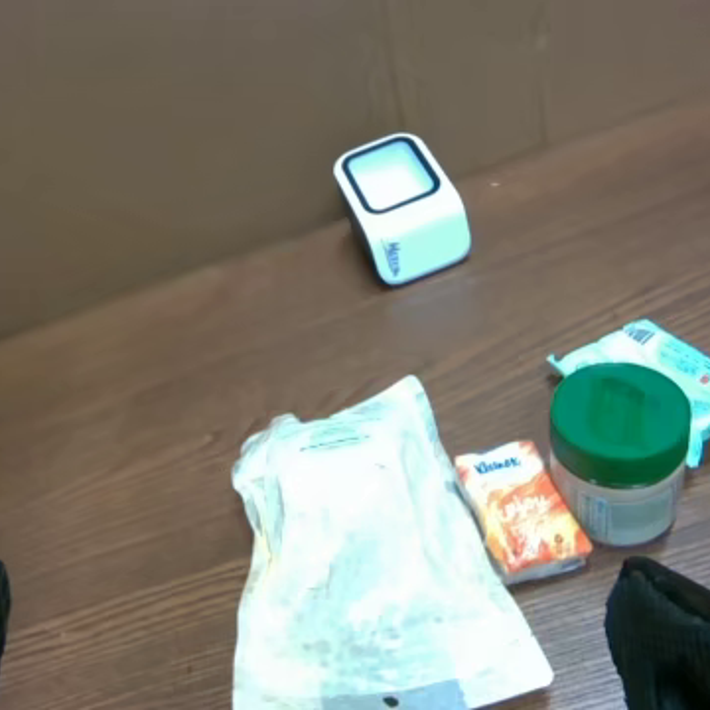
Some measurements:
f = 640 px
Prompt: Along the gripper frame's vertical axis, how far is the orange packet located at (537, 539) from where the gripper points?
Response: It's 169 mm down.

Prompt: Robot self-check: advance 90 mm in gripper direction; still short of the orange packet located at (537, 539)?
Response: Yes.

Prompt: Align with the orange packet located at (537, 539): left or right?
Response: Right, judging by the image.

